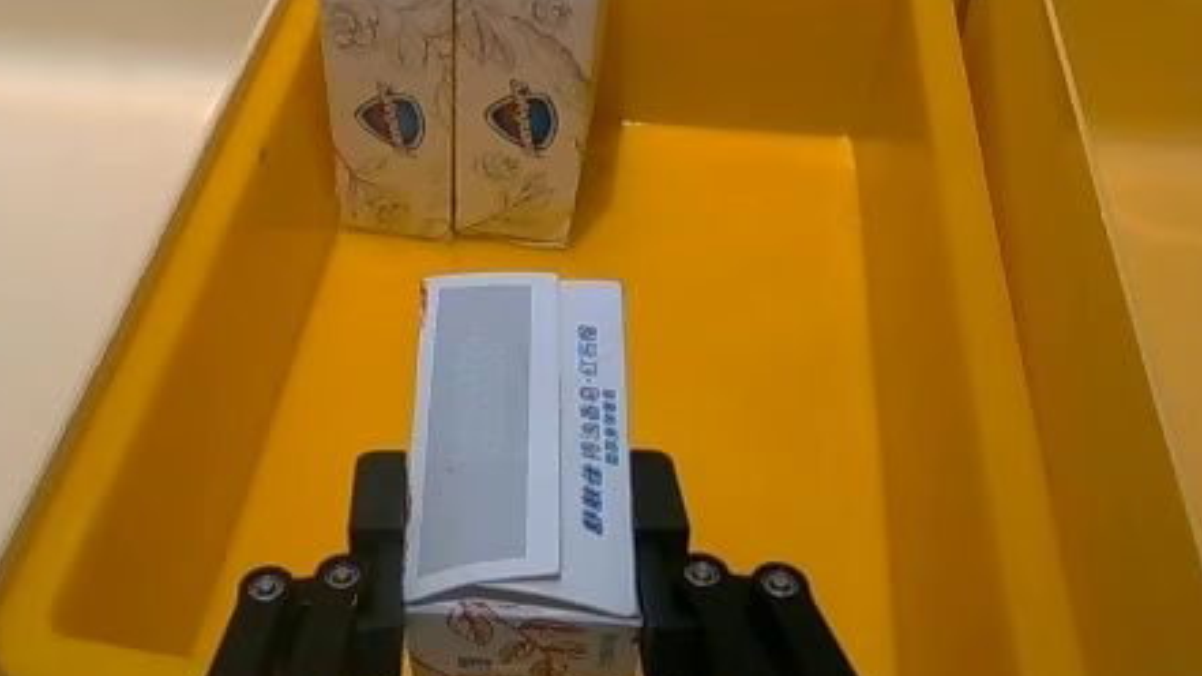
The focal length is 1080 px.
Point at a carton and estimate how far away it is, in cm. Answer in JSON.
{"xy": [519, 592], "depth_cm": 14.7}
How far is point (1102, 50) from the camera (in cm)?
31.4
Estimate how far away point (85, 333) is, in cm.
32.4
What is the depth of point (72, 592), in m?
0.19
